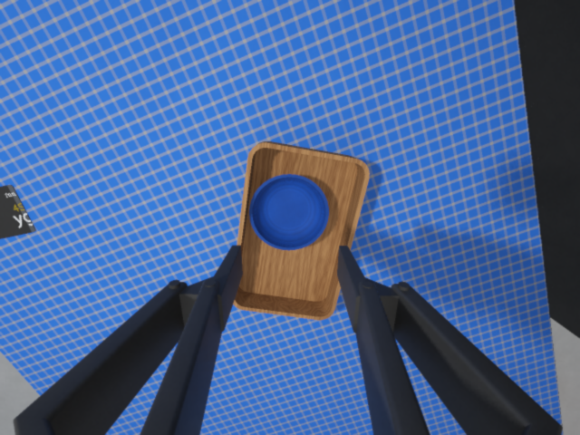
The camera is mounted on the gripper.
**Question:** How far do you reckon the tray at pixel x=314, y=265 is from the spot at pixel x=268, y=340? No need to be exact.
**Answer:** Roughly 5 in

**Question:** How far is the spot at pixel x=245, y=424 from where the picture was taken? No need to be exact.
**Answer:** Roughly 16 in

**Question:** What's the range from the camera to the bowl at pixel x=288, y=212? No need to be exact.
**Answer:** Roughly 12 in

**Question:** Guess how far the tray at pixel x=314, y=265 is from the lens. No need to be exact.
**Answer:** Roughly 13 in

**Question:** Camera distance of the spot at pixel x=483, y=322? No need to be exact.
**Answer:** Roughly 14 in

